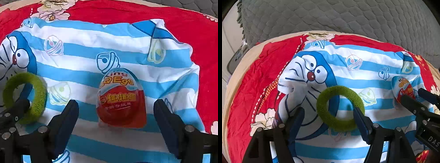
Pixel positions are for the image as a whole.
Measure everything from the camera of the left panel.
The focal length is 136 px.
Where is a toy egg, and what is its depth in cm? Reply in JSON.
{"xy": [121, 99], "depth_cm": 12.3}
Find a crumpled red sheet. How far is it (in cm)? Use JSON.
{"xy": [217, 55], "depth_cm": 19.5}
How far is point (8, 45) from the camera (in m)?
0.180
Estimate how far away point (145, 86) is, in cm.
17.6
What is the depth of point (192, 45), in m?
0.212
